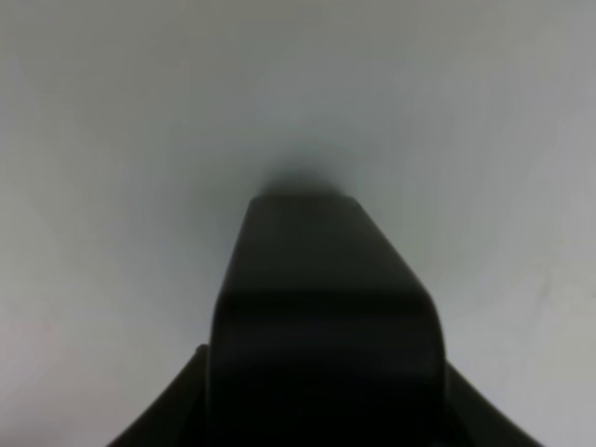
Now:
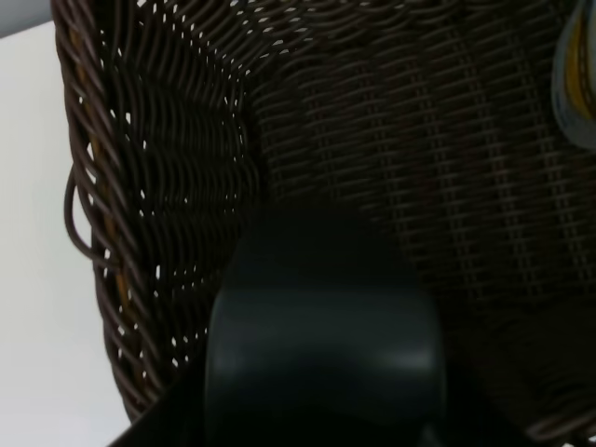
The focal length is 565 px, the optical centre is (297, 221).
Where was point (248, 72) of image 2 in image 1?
out of view
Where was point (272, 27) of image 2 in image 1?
out of view
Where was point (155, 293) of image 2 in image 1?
out of view
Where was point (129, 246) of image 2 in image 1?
out of view
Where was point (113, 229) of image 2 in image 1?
out of view
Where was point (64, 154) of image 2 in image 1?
out of view
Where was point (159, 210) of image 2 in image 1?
out of view
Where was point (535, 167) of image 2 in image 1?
out of view
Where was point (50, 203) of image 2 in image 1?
out of view
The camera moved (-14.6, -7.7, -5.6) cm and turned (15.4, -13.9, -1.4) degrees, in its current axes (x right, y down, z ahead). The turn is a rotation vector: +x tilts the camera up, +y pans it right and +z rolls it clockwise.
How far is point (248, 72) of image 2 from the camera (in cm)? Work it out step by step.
Match in image 1: out of view, so can't triangulate
Depth by eye ≈ 25.2 cm
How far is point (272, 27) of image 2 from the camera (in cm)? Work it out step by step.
Match in image 1: out of view, so can't triangulate
Depth by eye ≈ 23.5 cm
